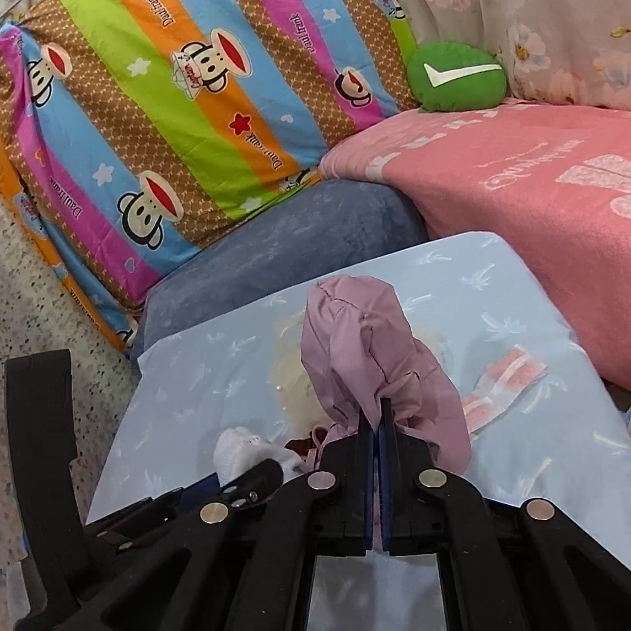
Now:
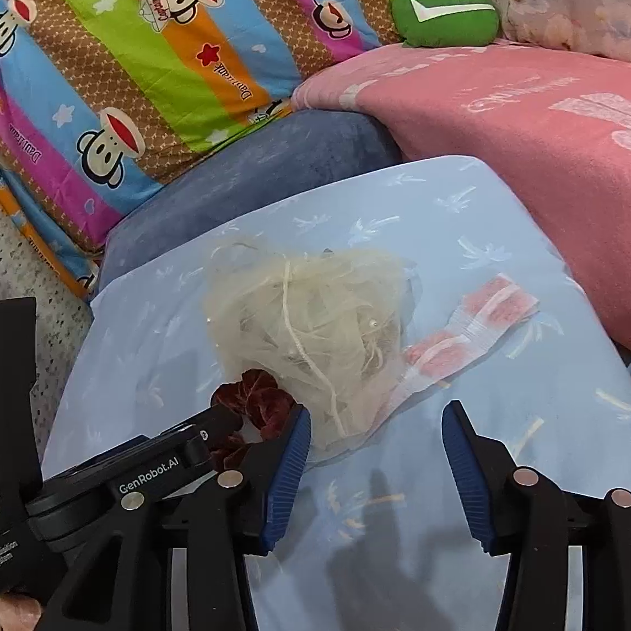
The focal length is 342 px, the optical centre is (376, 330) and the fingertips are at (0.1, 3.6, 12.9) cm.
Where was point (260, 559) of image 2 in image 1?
[340, 561]
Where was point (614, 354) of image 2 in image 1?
[610, 403]
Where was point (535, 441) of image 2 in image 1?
[545, 476]
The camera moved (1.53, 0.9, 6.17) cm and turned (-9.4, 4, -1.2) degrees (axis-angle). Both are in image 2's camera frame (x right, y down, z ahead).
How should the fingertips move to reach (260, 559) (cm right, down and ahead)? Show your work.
Same point in image 1: (340, 561)
Lens distortion: too large to triangulate
Depth ≈ 16.9 cm
Right of the camera ≈ -7.2 cm
Down from the camera ≈ 14.2 cm
From the fingertips = (right, down, depth) − fingertips = (-7.2, 14.2, 16.9) − (0.1, 3.6, 12.9) = (-7.3, 10.6, 4.0) cm
Between the fingers? no
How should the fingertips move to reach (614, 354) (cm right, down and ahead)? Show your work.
Same point in image 1: (610, 403)
Lens distortion: too large to triangulate
Depth ≈ 18.9 cm
Right of the camera ≈ 16.0 cm
Down from the camera ≈ 1.6 cm
From the fingertips = (right, down, depth) − fingertips = (16.0, 1.6, 18.9) − (0.1, 3.6, 12.9) = (15.9, -2.0, 6.0) cm
Between the fingers? no
